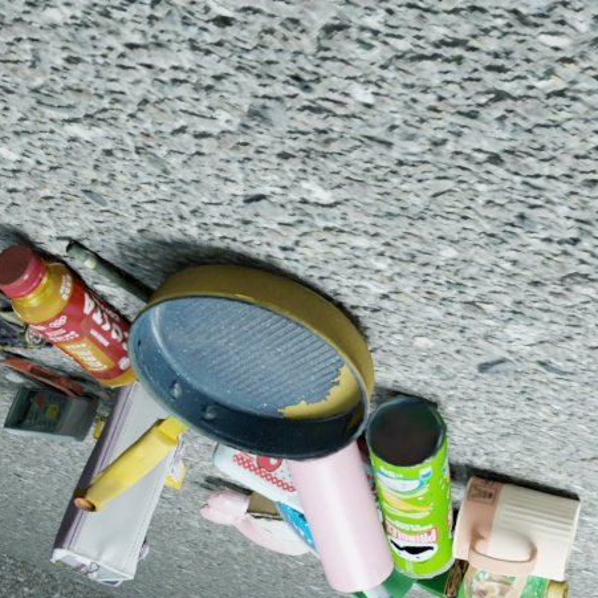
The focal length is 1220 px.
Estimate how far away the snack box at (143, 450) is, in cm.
149.5
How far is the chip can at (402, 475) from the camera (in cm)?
112.0
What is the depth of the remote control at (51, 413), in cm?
140.7
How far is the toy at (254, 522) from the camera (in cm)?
157.9
